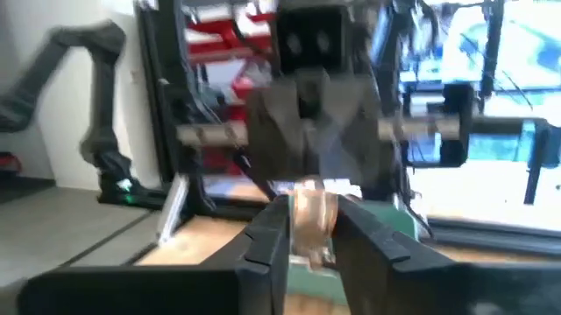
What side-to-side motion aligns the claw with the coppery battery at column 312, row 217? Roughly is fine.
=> left by 2 mm
